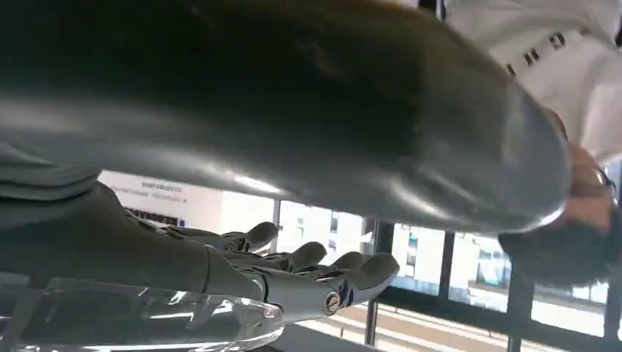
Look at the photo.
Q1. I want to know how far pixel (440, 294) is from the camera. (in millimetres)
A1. 3175 millimetres

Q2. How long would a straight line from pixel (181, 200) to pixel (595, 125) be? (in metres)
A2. 3.259 metres

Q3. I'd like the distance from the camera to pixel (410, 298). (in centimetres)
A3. 328.7 centimetres

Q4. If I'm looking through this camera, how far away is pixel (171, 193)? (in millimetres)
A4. 3297 millimetres

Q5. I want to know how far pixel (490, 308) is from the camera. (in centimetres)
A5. 297.1 centimetres

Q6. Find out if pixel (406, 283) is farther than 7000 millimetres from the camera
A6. no

